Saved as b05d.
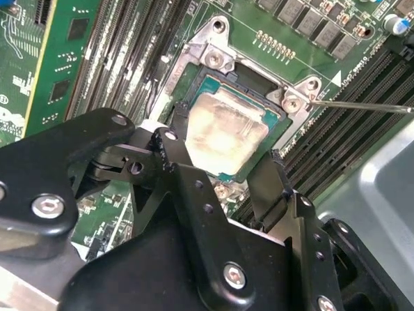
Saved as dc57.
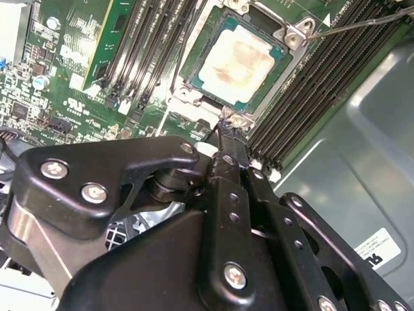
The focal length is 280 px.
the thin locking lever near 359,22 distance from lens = 7.1 inches.
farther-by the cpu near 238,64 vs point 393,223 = 1.8 inches.
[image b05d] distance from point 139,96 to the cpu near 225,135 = 2.0 inches.
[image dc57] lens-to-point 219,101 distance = 8.3 inches.
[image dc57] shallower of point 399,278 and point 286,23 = Point 399,278.
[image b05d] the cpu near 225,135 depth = 5.9 inches.
